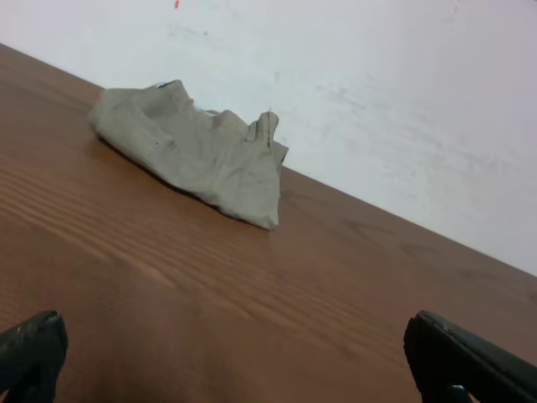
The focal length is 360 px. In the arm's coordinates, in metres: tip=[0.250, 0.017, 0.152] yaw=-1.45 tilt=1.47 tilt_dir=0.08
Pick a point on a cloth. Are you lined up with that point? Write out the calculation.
Cloth: at (215, 156)
Spot straight below the gripper: below the image
Offset right in the image ≈ 0.015 m
Offset up in the image ≈ 0.349 m
Image right, in the arm's axes = (cos(yaw), sin(yaw)) = (cos(-1.45), sin(-1.45)) = (0.121, -0.993)
Image up, in the arm's axes = (-sin(yaw), cos(yaw)) = (0.993, 0.121)
Move = offset right × image right + offset up × image up = 0.015 × (0.121, -0.993) + 0.349 × (0.993, 0.121) = (0.348, 0.027) m
Goal = tip + move = (0.250, 0.017) + (0.348, 0.027) = (0.598, 0.044) m
Distance to move = √(0.348² + 0.027²) = 0.349 m
Lined up (within 0.02 m)? 0.349 ≥ 0.02, so no
